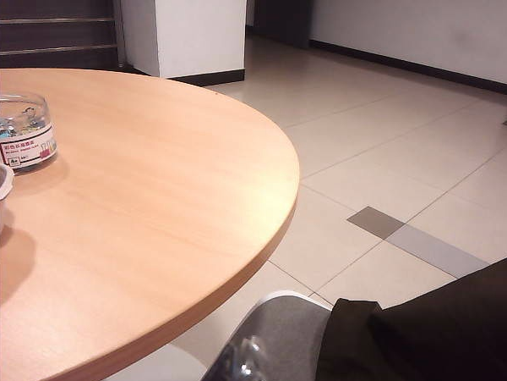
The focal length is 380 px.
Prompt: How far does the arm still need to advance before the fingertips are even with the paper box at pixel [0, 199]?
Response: 193 mm

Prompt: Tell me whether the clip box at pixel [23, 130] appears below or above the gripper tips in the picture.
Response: above

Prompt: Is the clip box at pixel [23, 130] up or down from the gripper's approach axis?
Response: down

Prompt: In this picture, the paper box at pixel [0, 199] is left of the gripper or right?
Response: left

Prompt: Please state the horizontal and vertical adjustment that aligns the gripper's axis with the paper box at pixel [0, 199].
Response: left: 208 mm; down: 75 mm

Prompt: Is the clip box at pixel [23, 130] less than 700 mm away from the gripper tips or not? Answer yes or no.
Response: yes

